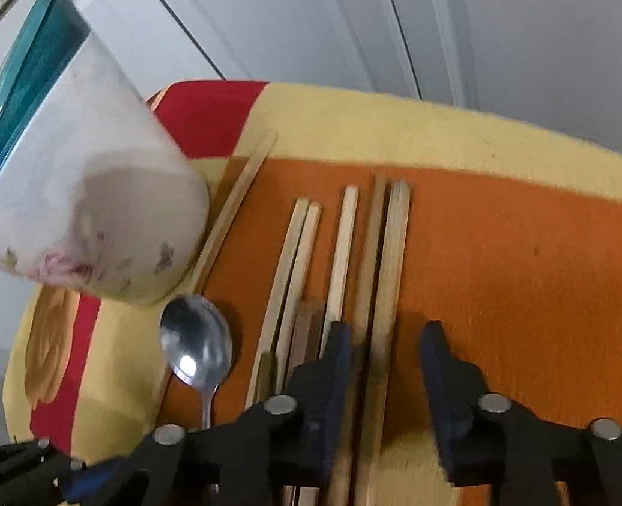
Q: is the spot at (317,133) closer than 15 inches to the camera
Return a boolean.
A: True
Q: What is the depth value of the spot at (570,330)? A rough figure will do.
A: 4 inches
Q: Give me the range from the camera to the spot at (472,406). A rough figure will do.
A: 3 inches
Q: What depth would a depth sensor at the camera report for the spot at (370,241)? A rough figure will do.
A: 6 inches
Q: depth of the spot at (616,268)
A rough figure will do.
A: 4 inches
